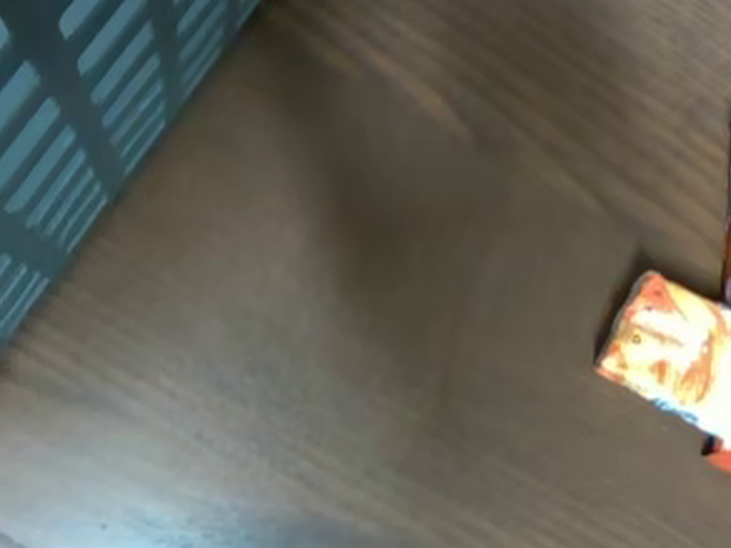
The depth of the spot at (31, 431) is 0.348 m.
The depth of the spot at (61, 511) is 0.344 m.
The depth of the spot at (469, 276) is 0.379 m.
